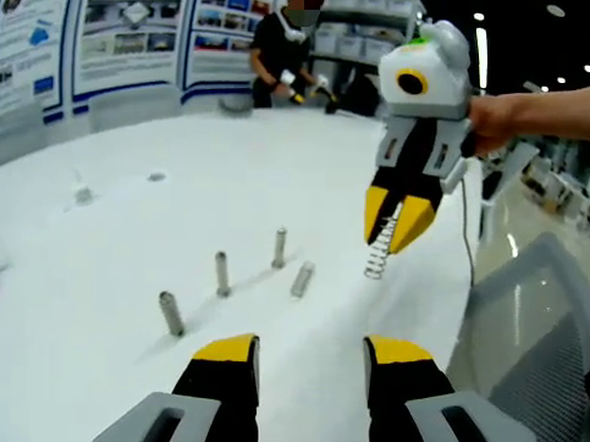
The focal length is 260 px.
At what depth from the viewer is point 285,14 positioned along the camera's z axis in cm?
115.8

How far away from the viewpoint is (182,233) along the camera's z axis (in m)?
0.358

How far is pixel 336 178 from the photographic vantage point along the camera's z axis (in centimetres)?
61.7

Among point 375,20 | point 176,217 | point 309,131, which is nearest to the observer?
point 176,217

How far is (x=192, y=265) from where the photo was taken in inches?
12.20

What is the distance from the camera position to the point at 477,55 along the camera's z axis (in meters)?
3.514

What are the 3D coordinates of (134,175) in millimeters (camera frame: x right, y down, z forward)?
(-356, -99, 491)

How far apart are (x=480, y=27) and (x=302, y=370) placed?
553.6 cm

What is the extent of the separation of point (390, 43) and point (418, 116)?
2512 mm

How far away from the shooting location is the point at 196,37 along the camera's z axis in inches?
67.96

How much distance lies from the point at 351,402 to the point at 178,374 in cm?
15.8

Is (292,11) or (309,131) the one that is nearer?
(309,131)

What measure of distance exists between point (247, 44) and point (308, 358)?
2768 mm

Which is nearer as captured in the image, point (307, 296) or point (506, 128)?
point (506, 128)

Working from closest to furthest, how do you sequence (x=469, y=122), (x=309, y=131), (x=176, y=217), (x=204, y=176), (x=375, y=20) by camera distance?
(x=469, y=122) → (x=176, y=217) → (x=204, y=176) → (x=309, y=131) → (x=375, y=20)

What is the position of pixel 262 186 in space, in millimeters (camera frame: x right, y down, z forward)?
(-68, -71, 524)

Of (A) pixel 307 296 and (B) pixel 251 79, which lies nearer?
(A) pixel 307 296

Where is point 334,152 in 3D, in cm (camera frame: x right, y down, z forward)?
(12.5, -22.3, 80.9)

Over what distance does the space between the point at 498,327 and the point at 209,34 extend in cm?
261.8

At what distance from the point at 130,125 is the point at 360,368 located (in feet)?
3.665

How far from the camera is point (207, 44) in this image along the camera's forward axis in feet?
6.066

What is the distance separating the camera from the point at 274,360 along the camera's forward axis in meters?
0.221

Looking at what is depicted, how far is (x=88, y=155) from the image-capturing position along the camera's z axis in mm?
558
